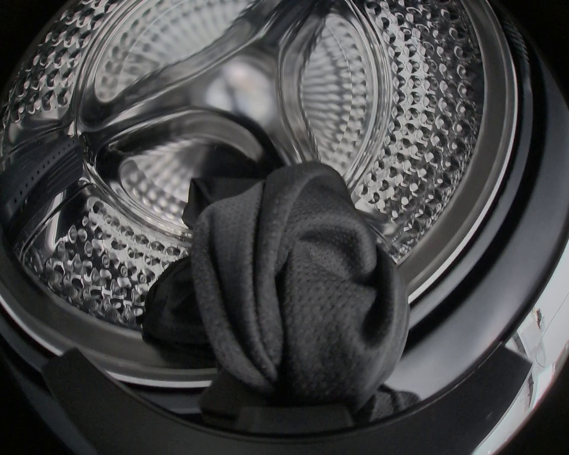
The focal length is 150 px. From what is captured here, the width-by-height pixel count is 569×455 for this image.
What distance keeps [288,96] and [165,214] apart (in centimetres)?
25.3

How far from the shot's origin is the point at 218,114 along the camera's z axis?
147 mm

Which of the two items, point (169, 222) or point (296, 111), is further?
point (169, 222)

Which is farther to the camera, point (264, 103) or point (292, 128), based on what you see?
point (292, 128)

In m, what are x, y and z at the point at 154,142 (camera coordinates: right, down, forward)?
(-0.167, -0.109, 0.144)

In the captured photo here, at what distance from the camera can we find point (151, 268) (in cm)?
17.5

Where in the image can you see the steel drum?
[415, 119]

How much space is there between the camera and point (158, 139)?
0.144 metres

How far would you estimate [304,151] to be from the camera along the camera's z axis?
0.208m

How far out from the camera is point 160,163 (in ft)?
0.540

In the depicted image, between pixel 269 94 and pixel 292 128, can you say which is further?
pixel 292 128

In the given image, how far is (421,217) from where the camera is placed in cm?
19.9

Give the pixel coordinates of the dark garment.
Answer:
(295, 283)

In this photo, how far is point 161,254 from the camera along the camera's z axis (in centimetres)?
20.2

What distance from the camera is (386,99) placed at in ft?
0.645

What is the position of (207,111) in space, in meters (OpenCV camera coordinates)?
(-0.090, -0.134, 0.141)

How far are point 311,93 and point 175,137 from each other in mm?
184

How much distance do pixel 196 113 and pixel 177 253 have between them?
0.213m

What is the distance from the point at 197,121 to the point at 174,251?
7.98 inches
